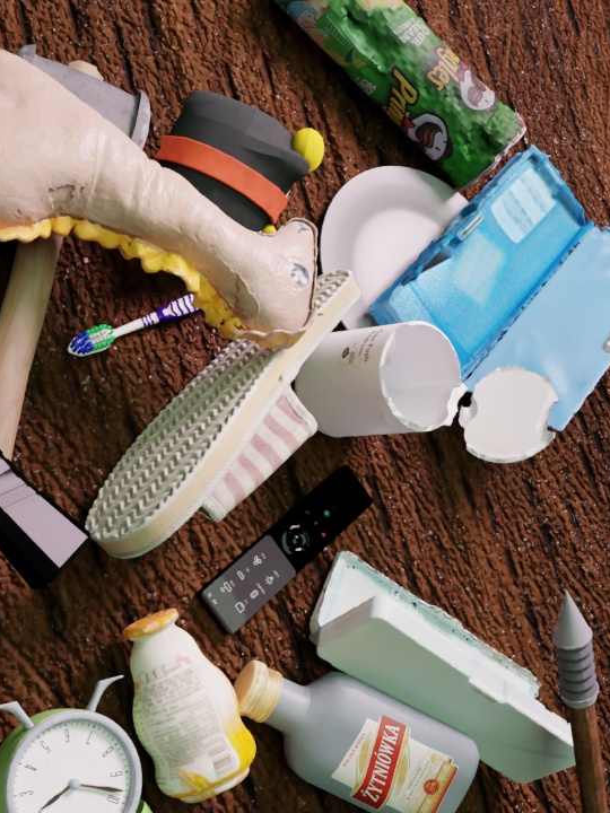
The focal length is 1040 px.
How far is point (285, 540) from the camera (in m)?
0.702
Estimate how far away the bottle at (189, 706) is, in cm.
62.2
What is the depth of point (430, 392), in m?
0.664
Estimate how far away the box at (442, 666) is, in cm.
72.1
